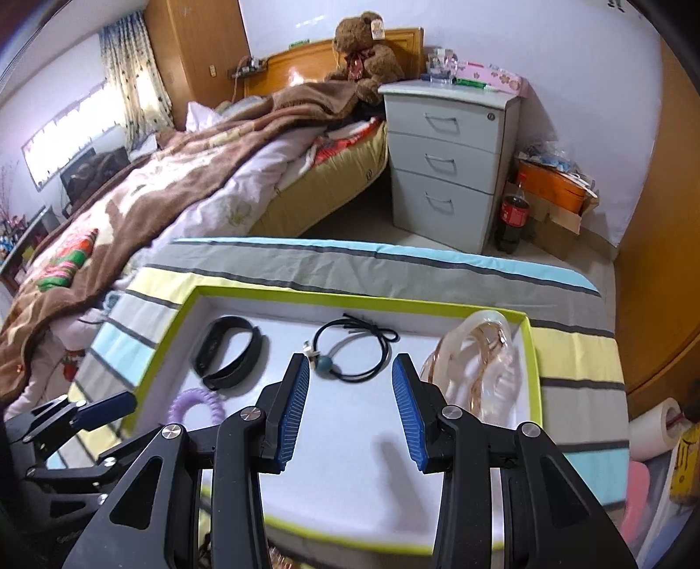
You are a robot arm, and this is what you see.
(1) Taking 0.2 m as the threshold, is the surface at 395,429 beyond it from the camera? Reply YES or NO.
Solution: NO
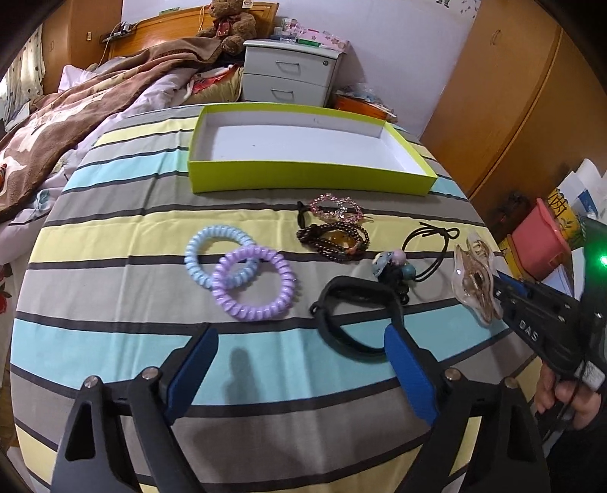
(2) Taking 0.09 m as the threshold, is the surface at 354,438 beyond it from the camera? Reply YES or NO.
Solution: YES
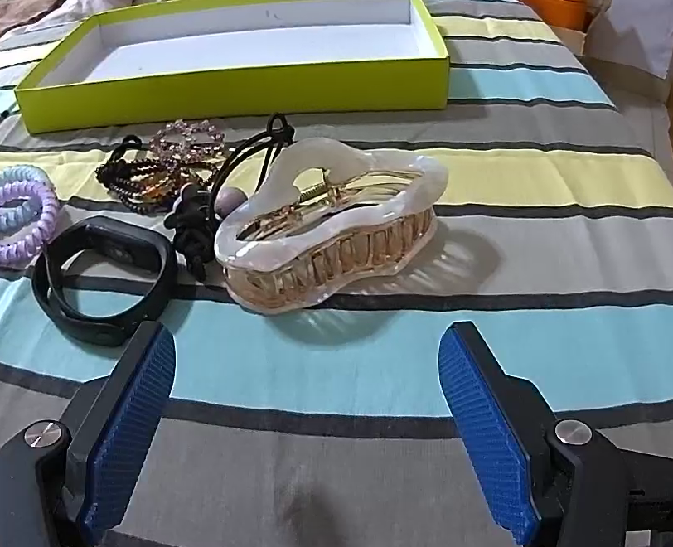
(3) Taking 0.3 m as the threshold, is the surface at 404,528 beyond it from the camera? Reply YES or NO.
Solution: NO
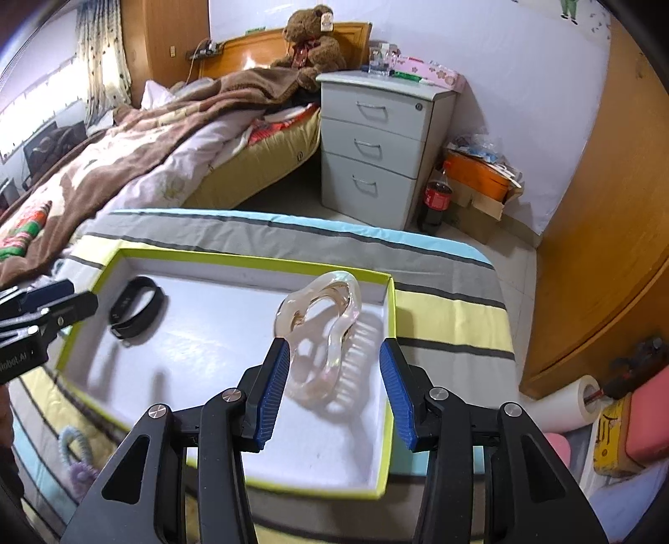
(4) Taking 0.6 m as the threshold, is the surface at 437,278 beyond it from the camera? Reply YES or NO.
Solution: NO
